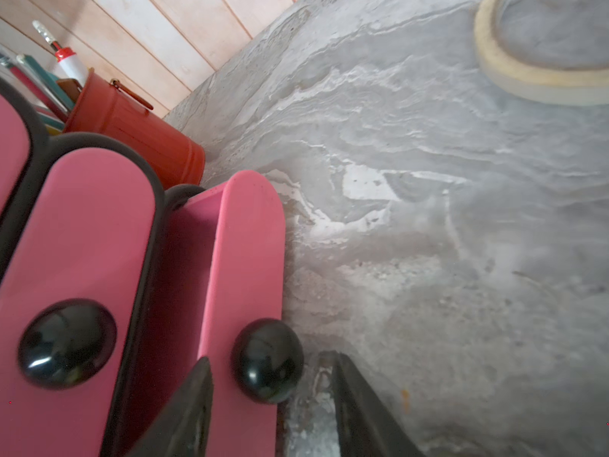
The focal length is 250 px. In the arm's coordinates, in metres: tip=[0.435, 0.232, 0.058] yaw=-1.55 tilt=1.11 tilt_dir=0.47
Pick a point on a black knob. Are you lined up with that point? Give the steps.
Black knob: at (266, 368)
Spot straight below the gripper: (289, 371)
Error right in the image ≈ -0.007 m
Error up in the image ≈ 0.001 m
Image right, in the arm's axes = (cos(yaw), sin(yaw)) = (cos(-1.55), sin(-1.55)) = (0.021, -1.000)
Image up, in the arm's axes = (-sin(yaw), cos(yaw)) = (1.000, 0.021)
Move = error right · image right + error up · image up = -0.007 · (0.021, -1.000) + 0.001 · (1.000, 0.021) = (0.001, 0.007) m
Goal = tip + move = (0.435, 0.232) + (0.001, 0.007) = (0.436, 0.239) m
Length of the move = √(0.001² + 0.007²) = 0.007 m
Lined up (within 0.02 m)? 0.007 < 0.02, so yes
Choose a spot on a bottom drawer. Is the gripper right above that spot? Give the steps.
Bottom drawer: at (244, 257)
Spot straight below the gripper: (289, 371)
Error right in the image ≈ -0.023 m
Error up in the image ≈ 0.047 m
Image right, in the arm's axes = (cos(yaw), sin(yaw)) = (cos(-1.55), sin(-1.55)) = (0.021, -1.000)
Image up, in the arm's axes = (-sin(yaw), cos(yaw)) = (1.000, 0.021)
Move = error right · image right + error up · image up = -0.023 · (0.021, -1.000) + 0.047 · (1.000, 0.021) = (0.047, 0.024) m
Goal = tip + move = (0.435, 0.232) + (0.047, 0.024) = (0.482, 0.256) m
Length of the move = √(0.047² + 0.024²) = 0.053 m
Lined up (within 0.02 m)? 0.053 ≥ 0.02, so no
